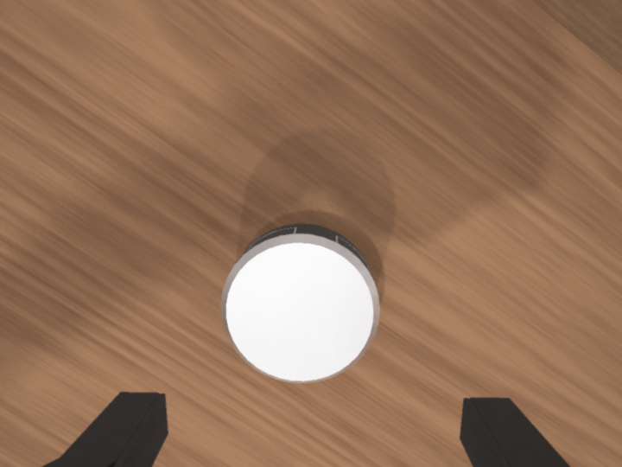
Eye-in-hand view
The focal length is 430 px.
> How far is the can at pixel x=301, y=303 beyond where the jaws currently end, along the gripper axis?
11.5 centimetres
> Does the end effector have to travel left to line up with point x=150, y=256? (yes/no)
yes
> Still short of point x=150, y=256 after the jaws advance 30 centimetres straight ahead? (yes/no)
no
> Robot, how far forward along the gripper's pointing direction is point x=435, y=355 from your fingertips?
14.9 centimetres
> What two moves in the plane normal to the approach direction would put the TCP in line with point x=112, y=107?
11.3 centimetres to the left, 8.3 centimetres up
> How far is the can at pixel x=301, y=303 displaced sideways from the gripper fingers?
0.7 centimetres to the left
> How far forward is point x=112, y=107, measured from the fingertips along where the gripper points?
15.2 centimetres
> Left/right offset of point x=435, y=355 with respect to the end effector?
7.5 centimetres to the right
